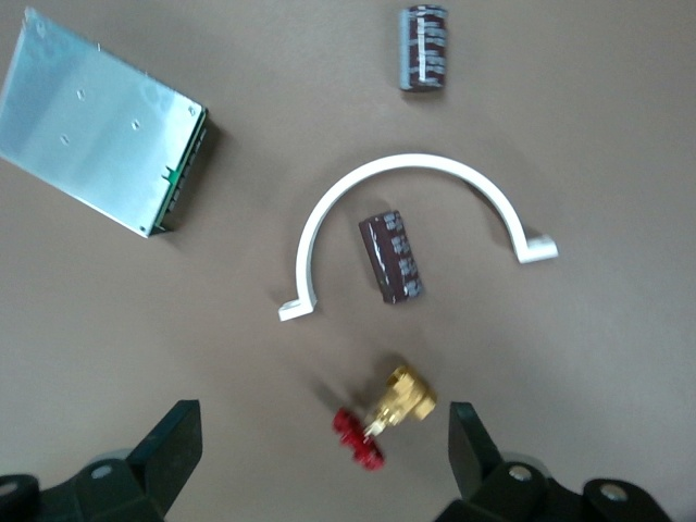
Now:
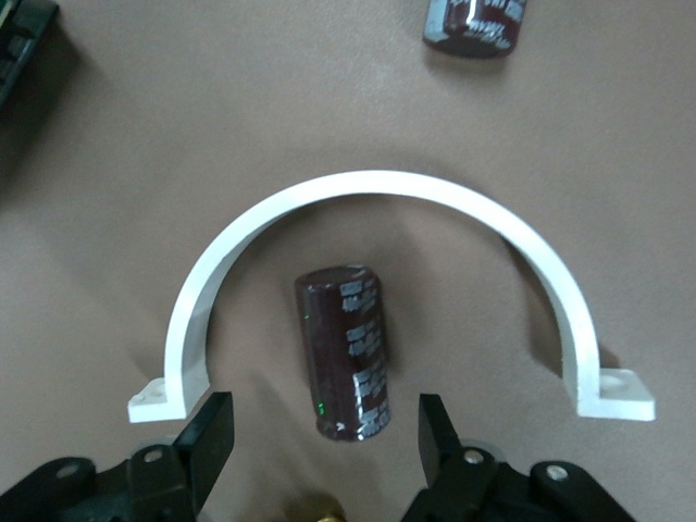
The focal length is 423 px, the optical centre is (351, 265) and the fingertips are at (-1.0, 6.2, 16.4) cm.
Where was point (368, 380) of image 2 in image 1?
[406, 265]
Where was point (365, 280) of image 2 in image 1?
[395, 213]
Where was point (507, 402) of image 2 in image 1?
[484, 268]
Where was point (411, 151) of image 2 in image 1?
[405, 144]
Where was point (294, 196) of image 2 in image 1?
[348, 179]
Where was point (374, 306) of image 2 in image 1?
[402, 228]
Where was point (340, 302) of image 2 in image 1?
[385, 225]
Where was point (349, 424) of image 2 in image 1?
[401, 291]
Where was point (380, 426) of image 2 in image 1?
[418, 292]
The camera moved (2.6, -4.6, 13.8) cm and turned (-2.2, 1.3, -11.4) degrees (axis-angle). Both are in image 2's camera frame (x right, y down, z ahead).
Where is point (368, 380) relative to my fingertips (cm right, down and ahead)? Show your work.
Same point in image 1: (406, 265)
Lens distortion: small
Without the rotation = (406, 265) rotated by (2.2, -1.3, 11.4) degrees = (397, 259)
Shift in y = 259 − 380 = -121 px
Pixels from centre = 259 − 265 = -6 px
Depth = (focal length × move down − pixels from centre × move ahead) ÷ shift = (423 × (-4.6) − (-6) × 13.8) ÷ (-121) = (-1945.8 − (-82.8)) ÷ (-121) = -1863 ÷ (-121) = 15.4 cm
Right of the camera = (x − centre x) × depth ÷ focal length = (368 − 351) × 15.4 ÷ 423 = 0.6 cm
Down from the camera = (y − centre y) × depth ÷ focal length = (380 − 265) × 15.4 ÷ 423 = 4.2 cm
From the fingertips = (right, down, depth) − fingertips = (0.6, 4.2, 15.4) − (-1.0, 6.2, 16.4) = (1.6, -2.0, -1.0) cm
Between the fingers? no
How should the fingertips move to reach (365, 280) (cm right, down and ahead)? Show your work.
Same point in image 1: (395, 213)
Lens distortion: small
Without the rotation = (395, 213) rotated by (2.2, -1.3, 11.4) degrees = (397, 205)
Shift in y = 205 − 280 = -75 px
Pixels from centre = 205 − 265 = -60 px
Depth = (focal length × move down − pixels from centre × move ahead) ÷ shift = (423 × (-4.6) − (-60) × 13.8) ÷ (-75) = (-1945.8 − (-828)) ÷ (-75) = -1117.8 ÷ (-75) = 14.9 cm
Right of the camera = (x − centre x) × depth ÷ focal length = (365 − 351) × 14.9 ÷ 423 = 0.5 cm
Down from the camera = (y − centre y) × depth ÷ focal length = (280 − 265) × 14.9 ÷ 423 = 0.5 cm
From the fingertips = (right, down, depth) − fingertips = (0.5, 0.5, 14.9) − (-1.0, 6.2, 16.4) = (1.5, -5.7, -1.5) cm
Between the fingers? no
